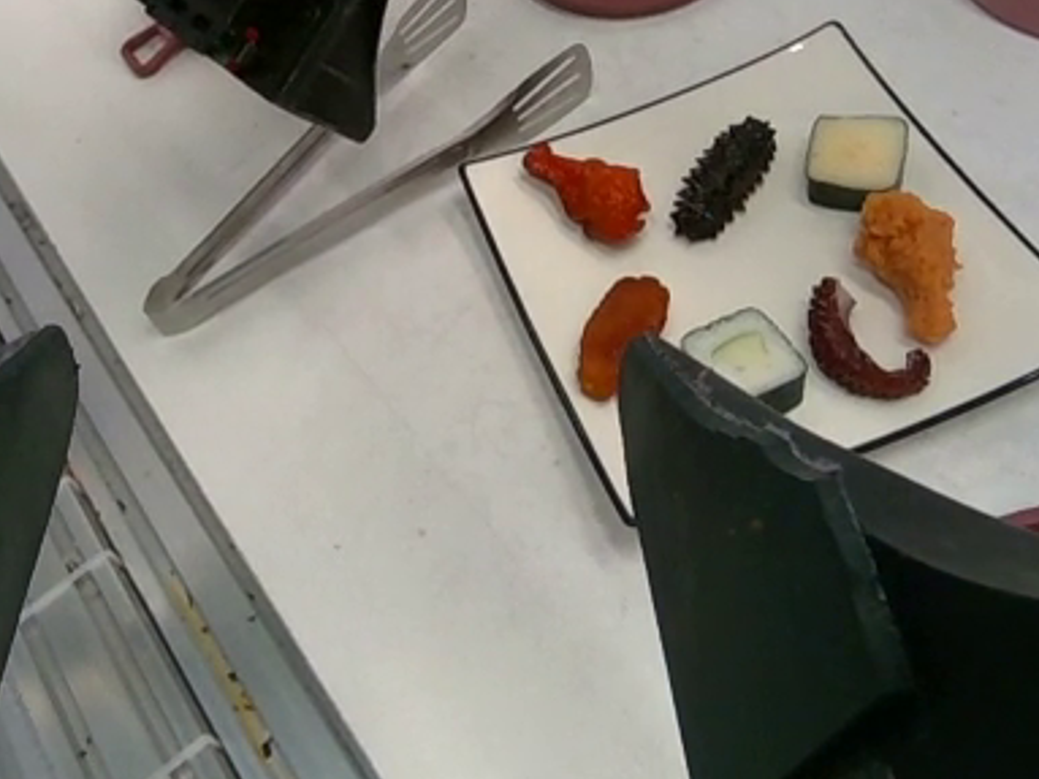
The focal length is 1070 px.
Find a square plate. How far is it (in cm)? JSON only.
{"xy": [1029, 324], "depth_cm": 45.3}
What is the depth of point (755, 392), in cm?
43.2
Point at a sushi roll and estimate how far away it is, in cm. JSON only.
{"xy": [741, 346], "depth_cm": 44.5}
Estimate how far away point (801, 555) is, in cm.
8.5
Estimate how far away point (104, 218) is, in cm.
62.5
